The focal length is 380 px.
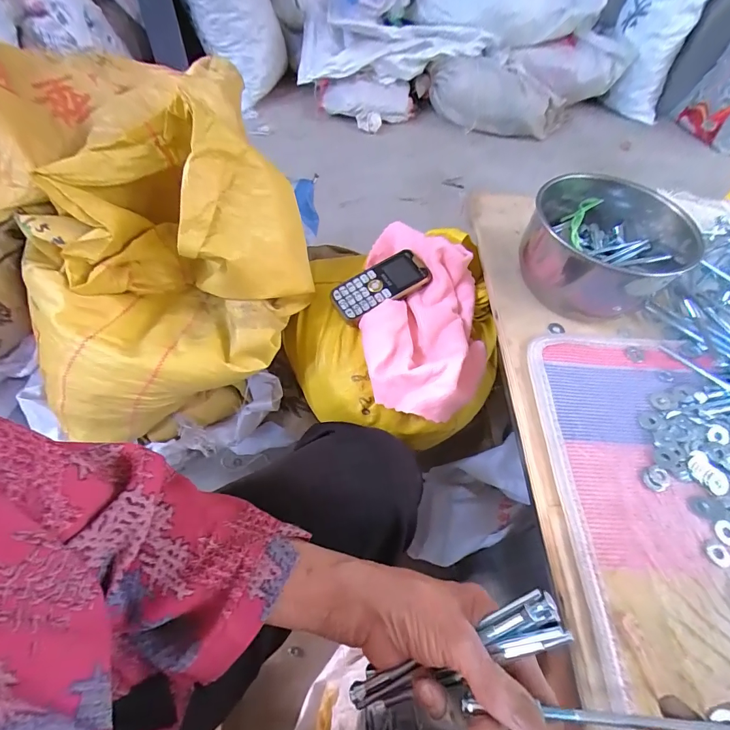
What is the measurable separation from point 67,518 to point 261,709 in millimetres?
573

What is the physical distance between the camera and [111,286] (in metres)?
0.429

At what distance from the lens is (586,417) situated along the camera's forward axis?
36.7cm

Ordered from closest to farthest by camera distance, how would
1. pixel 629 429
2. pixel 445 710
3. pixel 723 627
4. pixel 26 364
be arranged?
pixel 445 710
pixel 723 627
pixel 629 429
pixel 26 364

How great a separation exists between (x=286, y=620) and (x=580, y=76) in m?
2.876

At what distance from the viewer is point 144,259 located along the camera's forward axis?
0.443 meters

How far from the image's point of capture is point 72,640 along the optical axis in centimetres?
23.9

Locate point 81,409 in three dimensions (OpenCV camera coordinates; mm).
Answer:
(-326, 52, 443)

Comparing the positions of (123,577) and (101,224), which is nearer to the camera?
(123,577)

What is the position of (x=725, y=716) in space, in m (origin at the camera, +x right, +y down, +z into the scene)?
(0.199, 0.194, 0.213)

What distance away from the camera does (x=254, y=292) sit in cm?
43.3

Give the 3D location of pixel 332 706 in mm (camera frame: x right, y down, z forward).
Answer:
(-46, 475, 536)

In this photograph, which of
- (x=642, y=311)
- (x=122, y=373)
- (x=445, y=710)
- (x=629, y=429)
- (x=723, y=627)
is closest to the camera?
(x=445, y=710)

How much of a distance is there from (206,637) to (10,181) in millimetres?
453

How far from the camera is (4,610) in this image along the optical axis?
0.213 m

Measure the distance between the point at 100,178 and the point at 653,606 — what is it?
0.601m

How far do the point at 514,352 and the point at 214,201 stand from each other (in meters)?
0.337

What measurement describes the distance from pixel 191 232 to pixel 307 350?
19.7cm

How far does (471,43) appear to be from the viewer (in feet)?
6.900

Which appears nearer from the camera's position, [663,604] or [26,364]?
[663,604]

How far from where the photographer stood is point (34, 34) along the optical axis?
1.066 m

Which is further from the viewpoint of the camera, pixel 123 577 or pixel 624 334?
pixel 624 334

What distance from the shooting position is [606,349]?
41.5cm
